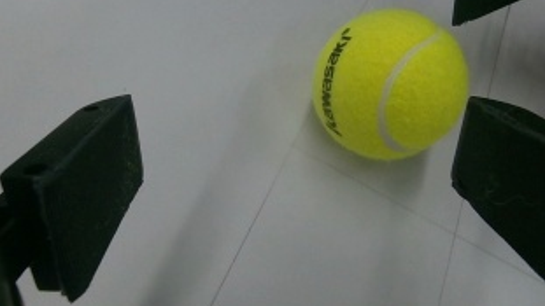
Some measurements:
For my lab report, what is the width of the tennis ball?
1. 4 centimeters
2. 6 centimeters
2

